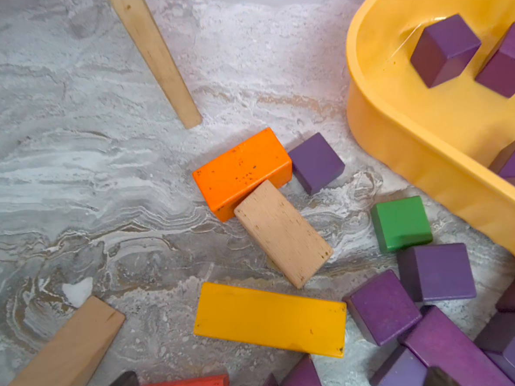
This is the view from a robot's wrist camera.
> If a laser pointer's dot moved from the orange block @ (231, 175) to the green block @ (400, 219) on a screen displaying this picture, would it travel right or left?
right
> Placing cropped thumbnails of the yellow block @ (248, 315) and the green block @ (400, 219) side by side in their original left-to-right order, which would be at the left end, the green block @ (400, 219) or the yellow block @ (248, 315)?
the yellow block
> Compared with the orange block @ (231, 175), does the yellow block @ (248, 315) have more room between it and the photo's top edge?
yes
> Ranked by vertical place in the image, with rank 1 nearest the top edge, which of the yellow block @ (248, 315) or the orange block @ (231, 175) has the higher-numbered rank?
the yellow block
